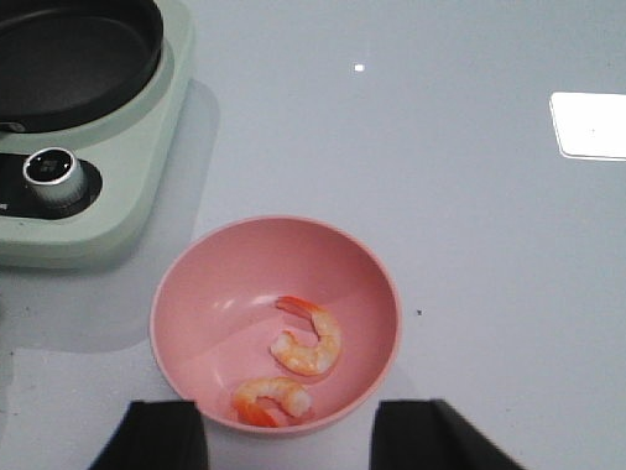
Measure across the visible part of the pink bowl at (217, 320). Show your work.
Actual size ≈ 13.2 cm
Edges: (151, 325), (400, 325)
Size in the image = 400 - 151 = 249 px
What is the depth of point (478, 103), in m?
0.498
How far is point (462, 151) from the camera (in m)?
0.468
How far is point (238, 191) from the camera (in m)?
0.453
